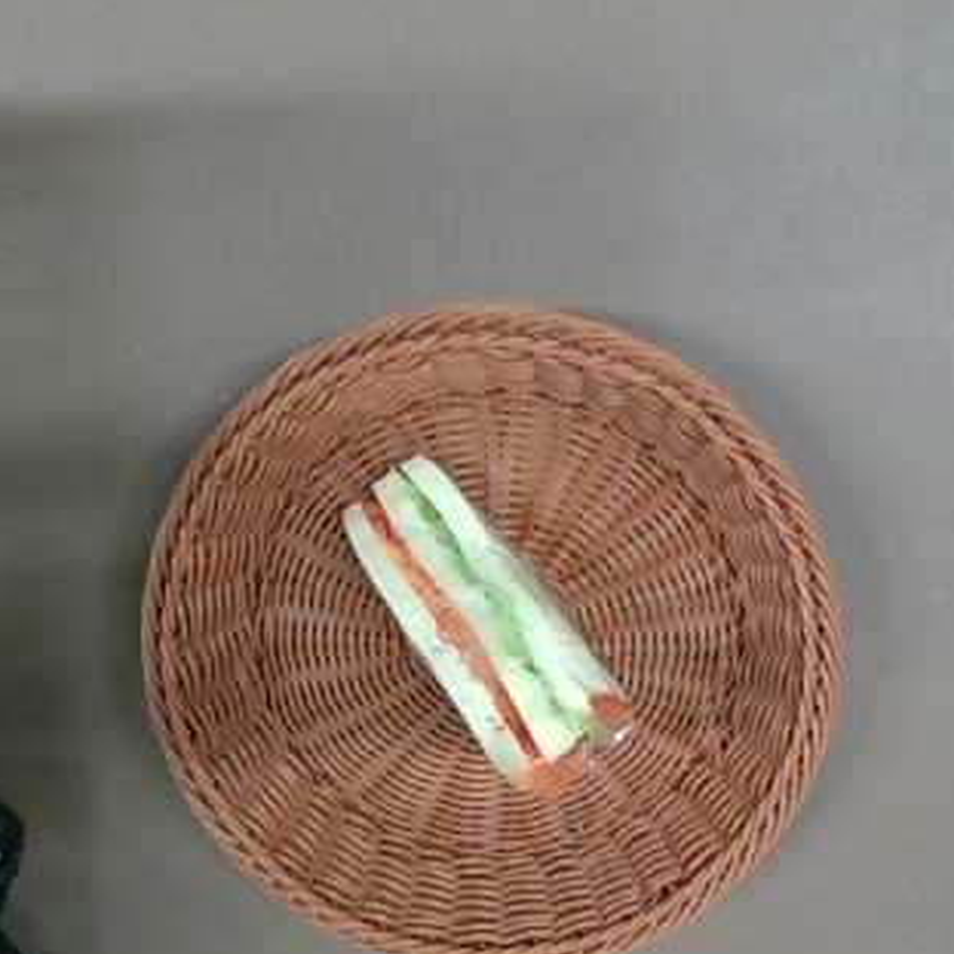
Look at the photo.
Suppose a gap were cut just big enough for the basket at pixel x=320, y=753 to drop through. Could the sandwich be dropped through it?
yes
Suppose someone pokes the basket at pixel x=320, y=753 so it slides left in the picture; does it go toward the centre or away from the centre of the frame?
away from the centre
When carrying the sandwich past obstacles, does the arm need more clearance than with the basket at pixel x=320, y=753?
no
